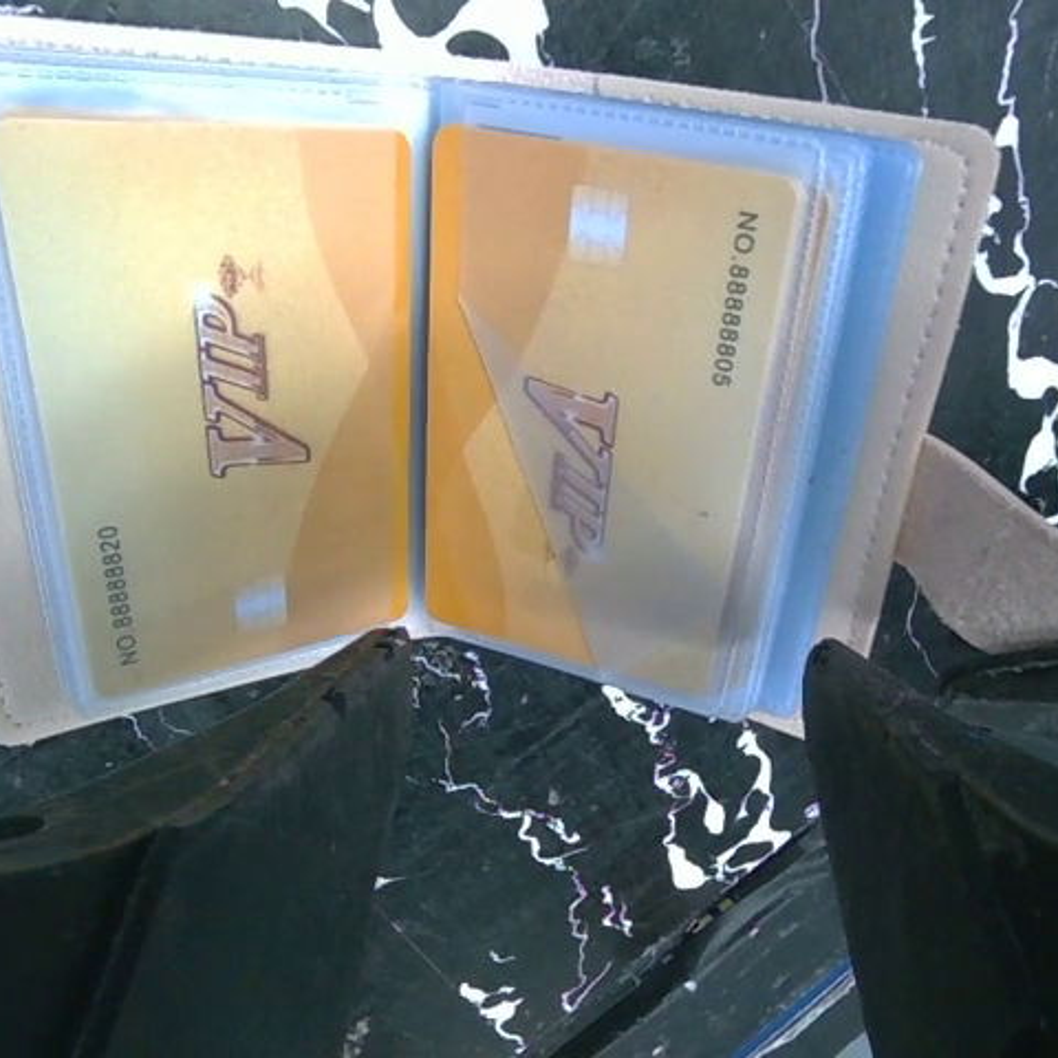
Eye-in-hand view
**Which one is closer up, the card holder at x=437, y=347 or the gold credit card at x=210, y=252?
[A] the gold credit card
[B] the card holder**
A

**Let's figure out how wide the gold credit card at x=210, y=252 is.
[A] 0.104 meters
[B] 0.053 meters**
B

**Please estimate the real-world length of the gold credit card at x=210, y=252, taking its longest visible dimension.
[A] 0.368 meters
[B] 0.175 meters
[C] 0.083 meters
[D] 0.776 meters**
C

